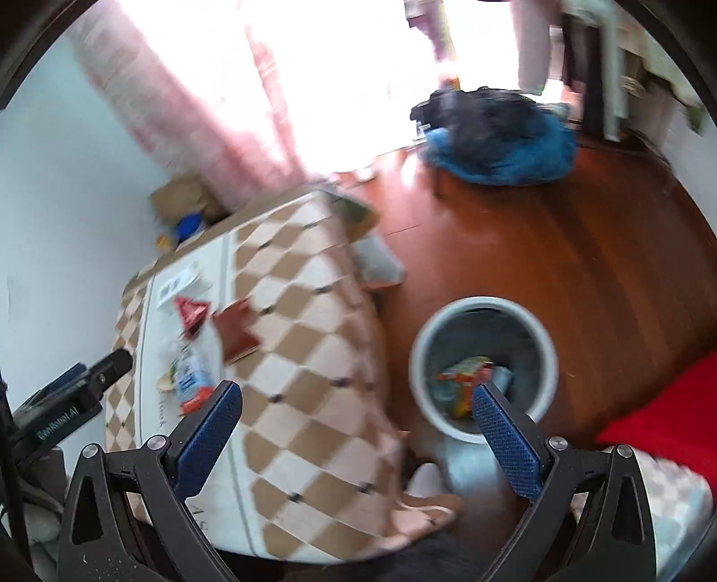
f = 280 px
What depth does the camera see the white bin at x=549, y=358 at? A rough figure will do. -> 37 cm.
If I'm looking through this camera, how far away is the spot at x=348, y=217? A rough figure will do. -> 56 cm.
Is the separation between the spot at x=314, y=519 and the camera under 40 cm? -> Yes.
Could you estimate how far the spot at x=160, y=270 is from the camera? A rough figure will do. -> 49 cm.
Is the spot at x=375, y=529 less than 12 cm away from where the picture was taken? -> No.
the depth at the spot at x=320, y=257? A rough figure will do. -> 37 cm.
